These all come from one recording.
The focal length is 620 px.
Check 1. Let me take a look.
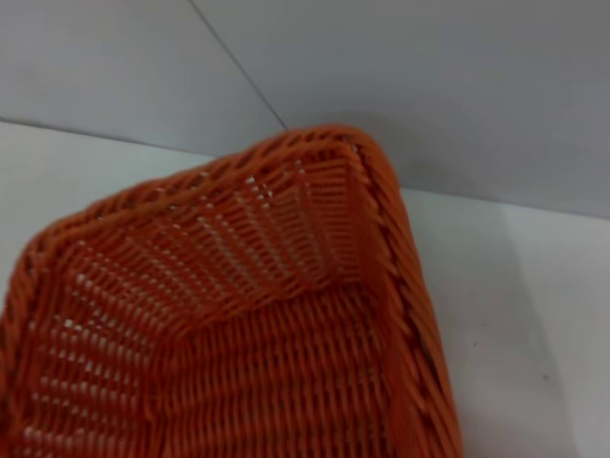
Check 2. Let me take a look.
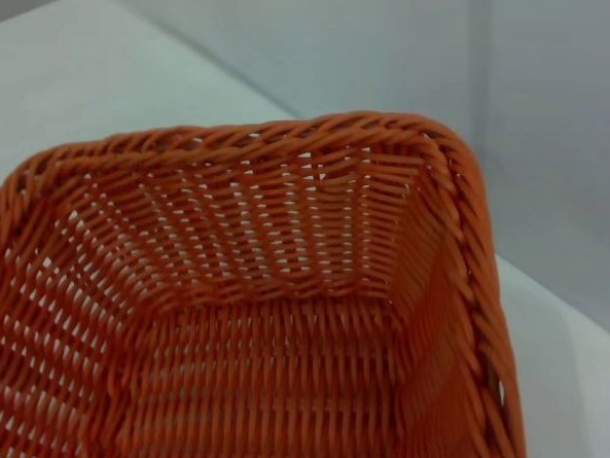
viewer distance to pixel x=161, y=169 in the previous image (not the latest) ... 0.490 m
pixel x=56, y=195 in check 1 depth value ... 0.532 m
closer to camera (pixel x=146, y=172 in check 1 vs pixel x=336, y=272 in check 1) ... pixel x=336, y=272 in check 1
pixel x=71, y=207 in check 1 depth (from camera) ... 0.517 m
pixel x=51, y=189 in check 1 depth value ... 0.540 m
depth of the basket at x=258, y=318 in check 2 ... 0.370 m
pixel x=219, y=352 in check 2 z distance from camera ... 0.356 m
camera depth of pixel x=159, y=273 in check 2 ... 0.365 m
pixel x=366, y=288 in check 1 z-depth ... 0.364 m
